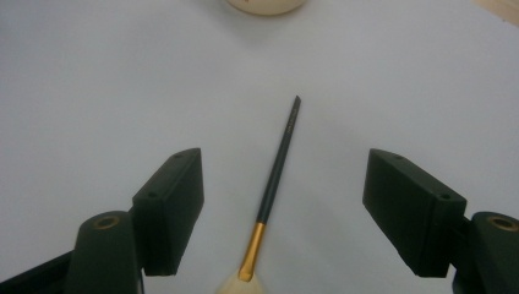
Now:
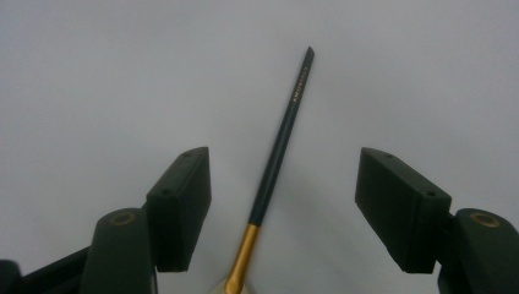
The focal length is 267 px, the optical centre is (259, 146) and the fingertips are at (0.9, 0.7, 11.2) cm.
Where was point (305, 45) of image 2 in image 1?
[294, 94]
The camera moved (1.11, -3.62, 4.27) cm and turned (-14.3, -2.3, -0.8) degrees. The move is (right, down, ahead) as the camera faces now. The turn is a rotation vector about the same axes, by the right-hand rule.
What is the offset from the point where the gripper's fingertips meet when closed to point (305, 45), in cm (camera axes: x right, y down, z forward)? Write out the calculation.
In image 1: (294, 94)
Lens distortion: small
Without the rotation = (294, 94) rotated by (14.3, 2.3, 0.8) degrees = (310, 20)
Parallax in y = 20 - 45 = -25 px
Pixels from centre = 20 - 146 = -126 px
Depth = (focal length · move down - pixels from centre · move ahead) / parallax = (267 · (-3.62) - (-126) · 4.27) / (-25) = (-966.54 - (-538.02)) / (-25) = -428.52 / (-25) = 17.1 cm
Right of the camera = (x - centre x) · depth / focal length = (305 - 259) · 17.1 / 267 = 2.9 cm
Down from the camera = (y - centre y) · depth / focal length = (45 - 146) · 17.1 / 267 = -6.5 cm
Offset = (right, down, depth) - fingertips = (2.9, -6.5, 17.1) - (0.9, 0.7, 11.2) = (2.0, -7.2, 5.9) cm
Between the fingers? no
